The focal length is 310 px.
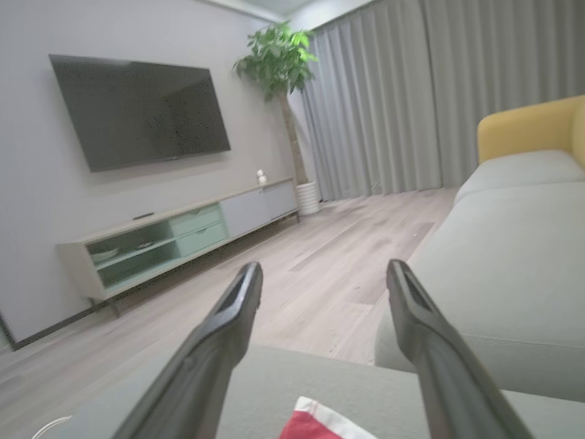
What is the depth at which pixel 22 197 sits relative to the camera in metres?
1.927

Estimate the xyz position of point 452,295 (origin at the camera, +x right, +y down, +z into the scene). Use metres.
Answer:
(0.315, 0.150, 0.575)

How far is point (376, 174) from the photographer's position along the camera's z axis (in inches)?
155.22

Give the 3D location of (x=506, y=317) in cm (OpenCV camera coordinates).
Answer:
(36.3, 16.5, 47.9)

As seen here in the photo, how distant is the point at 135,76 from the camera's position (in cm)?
244.0

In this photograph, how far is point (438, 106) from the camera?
3.340 metres

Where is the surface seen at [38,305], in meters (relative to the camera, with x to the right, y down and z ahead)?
(-1.540, 0.525, 1.928)

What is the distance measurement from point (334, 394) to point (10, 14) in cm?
272.6

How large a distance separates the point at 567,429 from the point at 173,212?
2.301 metres

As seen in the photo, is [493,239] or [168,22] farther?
[168,22]

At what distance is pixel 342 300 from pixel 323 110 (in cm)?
326.3

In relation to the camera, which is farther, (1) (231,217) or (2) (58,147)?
(1) (231,217)

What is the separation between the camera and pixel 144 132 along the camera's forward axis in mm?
2459

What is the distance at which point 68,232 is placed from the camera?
2.091 meters

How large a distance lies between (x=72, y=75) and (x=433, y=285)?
248.6 cm

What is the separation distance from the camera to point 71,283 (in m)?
2.079

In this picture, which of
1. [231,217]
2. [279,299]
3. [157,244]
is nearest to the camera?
[279,299]

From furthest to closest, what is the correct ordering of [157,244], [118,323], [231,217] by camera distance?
[231,217], [157,244], [118,323]

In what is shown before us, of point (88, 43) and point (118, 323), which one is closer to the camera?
point (118, 323)

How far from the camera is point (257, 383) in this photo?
44.8cm

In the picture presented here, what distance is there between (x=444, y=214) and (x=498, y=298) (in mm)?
2062

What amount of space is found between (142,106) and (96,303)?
145.6 centimetres

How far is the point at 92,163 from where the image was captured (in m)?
2.170
